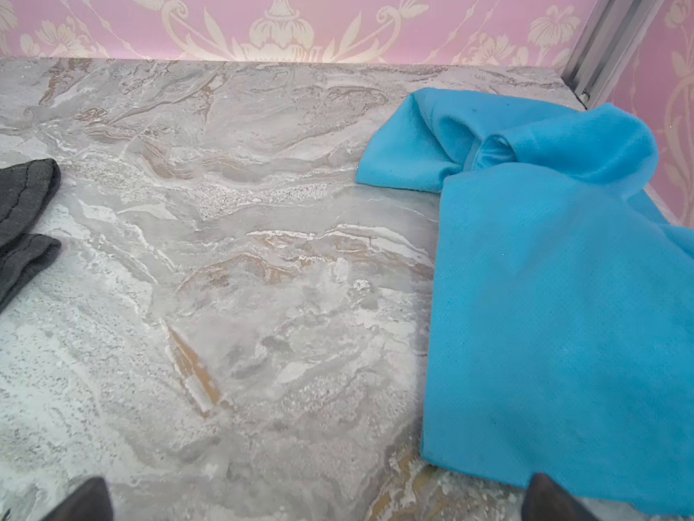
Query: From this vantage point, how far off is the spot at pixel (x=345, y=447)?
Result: Roughly 18.8 cm.
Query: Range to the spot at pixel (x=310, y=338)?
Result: Roughly 21.9 cm.
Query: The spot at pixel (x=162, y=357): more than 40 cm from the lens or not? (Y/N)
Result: N.
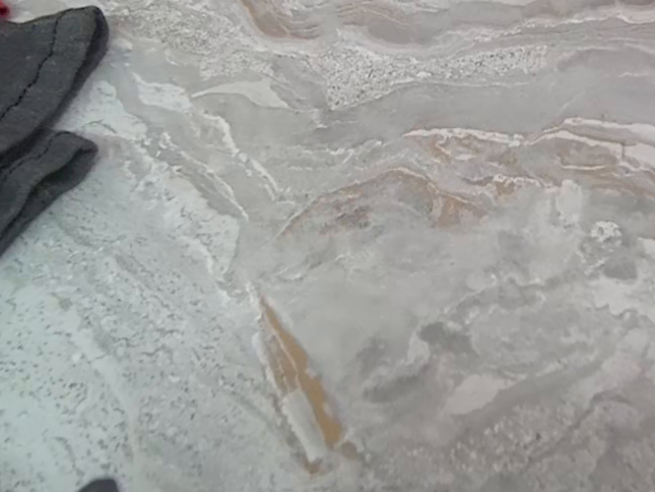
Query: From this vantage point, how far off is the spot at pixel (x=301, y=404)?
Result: Roughly 20.0 cm.
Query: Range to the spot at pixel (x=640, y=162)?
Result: Roughly 21.9 cm.
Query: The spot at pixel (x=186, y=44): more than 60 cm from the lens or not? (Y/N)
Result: N.
